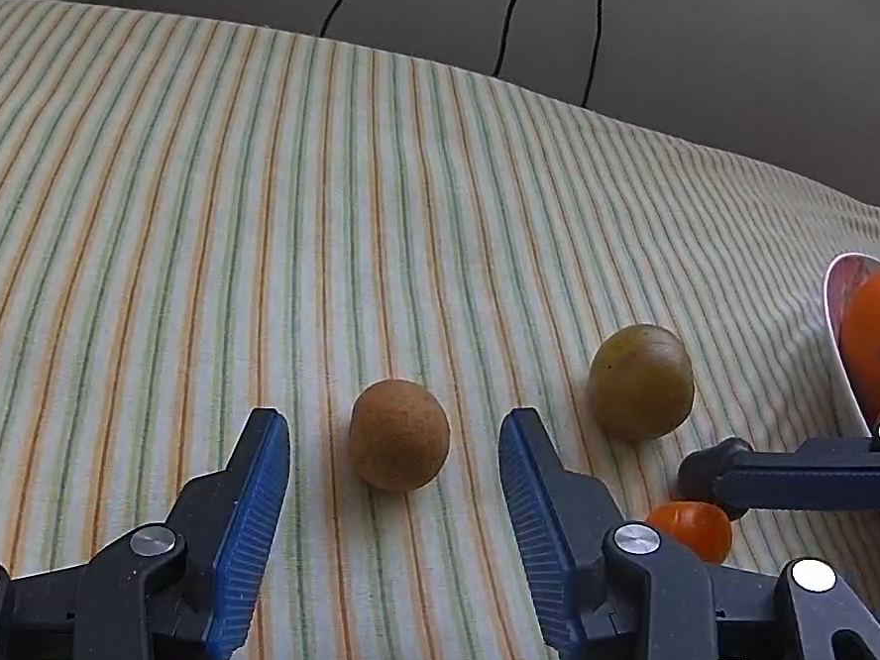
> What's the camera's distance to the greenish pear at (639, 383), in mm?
Roughly 159 mm.
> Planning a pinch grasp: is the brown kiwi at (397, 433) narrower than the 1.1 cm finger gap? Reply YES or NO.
NO
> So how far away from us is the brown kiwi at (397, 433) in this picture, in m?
The brown kiwi at (397, 433) sits about 0.135 m away.
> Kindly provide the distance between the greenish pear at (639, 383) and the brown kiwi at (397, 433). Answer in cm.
Somewhere around 7.2 cm.
